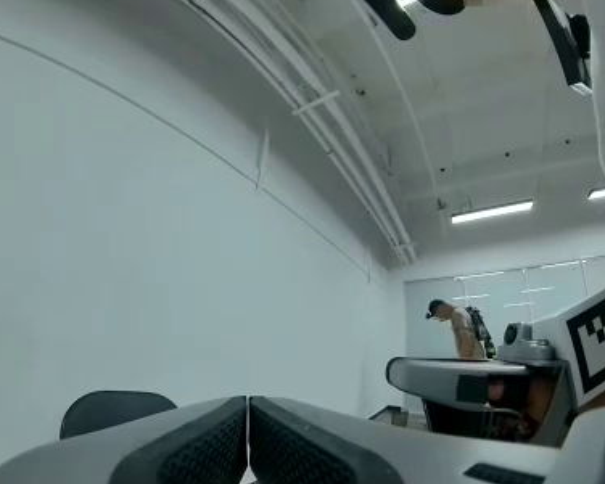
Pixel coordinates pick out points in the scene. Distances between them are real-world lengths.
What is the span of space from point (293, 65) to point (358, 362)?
108.48 inches

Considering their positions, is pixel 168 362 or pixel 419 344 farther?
pixel 419 344

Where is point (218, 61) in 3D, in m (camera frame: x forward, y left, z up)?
(1.515, 0.535, 1.325)

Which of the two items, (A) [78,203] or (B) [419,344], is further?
(B) [419,344]

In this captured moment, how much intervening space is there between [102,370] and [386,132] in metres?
3.357

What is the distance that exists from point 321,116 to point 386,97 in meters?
1.193

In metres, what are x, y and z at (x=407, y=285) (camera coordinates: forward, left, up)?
(3.972, -1.761, -0.677)

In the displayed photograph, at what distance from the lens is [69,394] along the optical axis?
0.478 m

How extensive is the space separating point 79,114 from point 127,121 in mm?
223

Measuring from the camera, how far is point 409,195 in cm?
364.9

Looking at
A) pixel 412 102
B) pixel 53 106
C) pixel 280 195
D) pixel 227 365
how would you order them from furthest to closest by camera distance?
1. pixel 412 102
2. pixel 280 195
3. pixel 227 365
4. pixel 53 106

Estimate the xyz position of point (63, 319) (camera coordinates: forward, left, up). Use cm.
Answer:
(54.1, 79.5, -23.8)

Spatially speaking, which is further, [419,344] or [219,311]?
[419,344]

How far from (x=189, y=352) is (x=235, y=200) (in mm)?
890

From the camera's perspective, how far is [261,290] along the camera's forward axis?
143.2cm

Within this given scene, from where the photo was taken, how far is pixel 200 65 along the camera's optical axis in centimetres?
136.4

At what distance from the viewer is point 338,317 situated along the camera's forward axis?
226.4 centimetres

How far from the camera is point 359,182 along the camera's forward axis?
2333 mm

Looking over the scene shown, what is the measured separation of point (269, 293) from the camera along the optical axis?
4.888 ft

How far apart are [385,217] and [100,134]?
108.44 inches

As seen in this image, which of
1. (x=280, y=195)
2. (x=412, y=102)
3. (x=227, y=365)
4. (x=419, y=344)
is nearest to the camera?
(x=227, y=365)

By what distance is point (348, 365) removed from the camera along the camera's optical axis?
2316 millimetres

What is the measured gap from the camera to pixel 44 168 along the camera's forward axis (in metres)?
0.566
